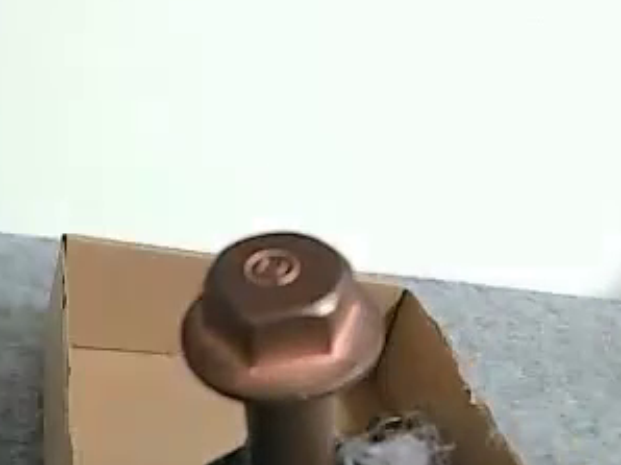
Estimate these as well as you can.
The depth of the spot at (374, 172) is 20.0 inches.
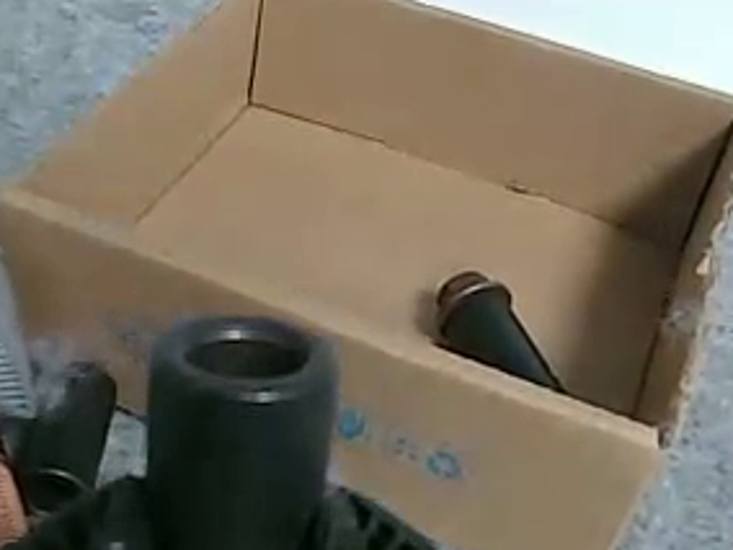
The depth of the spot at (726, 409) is 12.2 inches.
